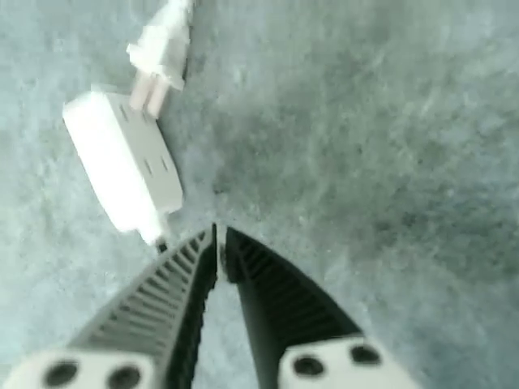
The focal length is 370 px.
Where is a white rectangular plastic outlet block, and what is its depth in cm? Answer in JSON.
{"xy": [117, 141], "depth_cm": 13.8}
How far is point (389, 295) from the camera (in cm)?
13.3
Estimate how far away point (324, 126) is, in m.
0.138
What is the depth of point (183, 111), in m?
0.158
